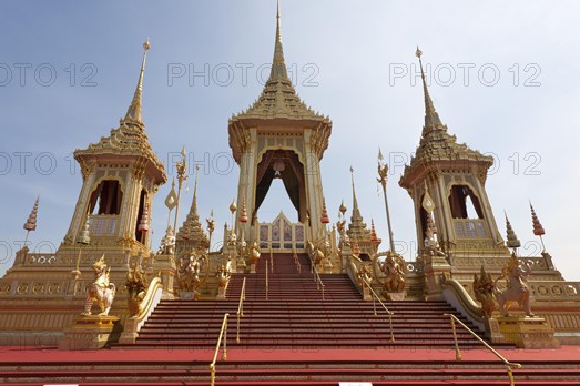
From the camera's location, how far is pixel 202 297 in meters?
13.4

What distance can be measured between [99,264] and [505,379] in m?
9.90

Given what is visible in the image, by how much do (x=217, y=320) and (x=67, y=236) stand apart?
777 inches

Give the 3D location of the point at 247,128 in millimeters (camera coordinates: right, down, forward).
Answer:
(-3668, -5601, 28861)

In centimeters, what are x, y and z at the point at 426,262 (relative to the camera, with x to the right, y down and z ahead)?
(574, 292, 1447)

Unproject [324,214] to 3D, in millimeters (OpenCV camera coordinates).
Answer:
(2480, 1573, 24751)

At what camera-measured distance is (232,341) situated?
870 cm

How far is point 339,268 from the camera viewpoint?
19225mm

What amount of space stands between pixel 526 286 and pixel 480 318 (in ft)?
5.02

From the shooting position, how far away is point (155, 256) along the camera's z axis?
13563 mm

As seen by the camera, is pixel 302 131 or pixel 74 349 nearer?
pixel 74 349

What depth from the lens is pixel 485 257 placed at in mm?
25665

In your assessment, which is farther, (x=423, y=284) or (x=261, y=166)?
(x=261, y=166)

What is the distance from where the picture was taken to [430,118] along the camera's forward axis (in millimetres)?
35790

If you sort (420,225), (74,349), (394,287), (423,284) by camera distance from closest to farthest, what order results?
(74,349) < (394,287) < (423,284) < (420,225)

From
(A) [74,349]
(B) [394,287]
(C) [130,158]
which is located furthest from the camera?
(C) [130,158]

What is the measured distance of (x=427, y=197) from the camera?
22051 mm

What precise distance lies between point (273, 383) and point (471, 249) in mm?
25910

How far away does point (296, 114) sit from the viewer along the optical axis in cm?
2918

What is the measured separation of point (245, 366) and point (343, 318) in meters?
4.95

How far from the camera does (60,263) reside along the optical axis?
67.6ft

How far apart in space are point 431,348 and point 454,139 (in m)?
28.6
